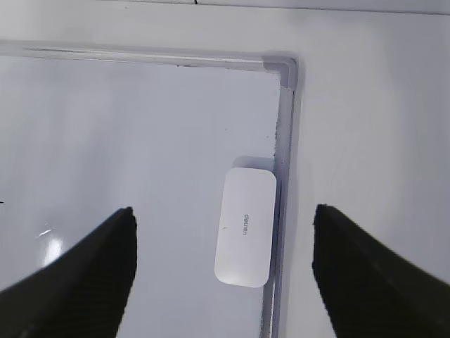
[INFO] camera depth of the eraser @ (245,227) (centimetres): 39
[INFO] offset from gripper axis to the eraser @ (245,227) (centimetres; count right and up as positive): 3, -16
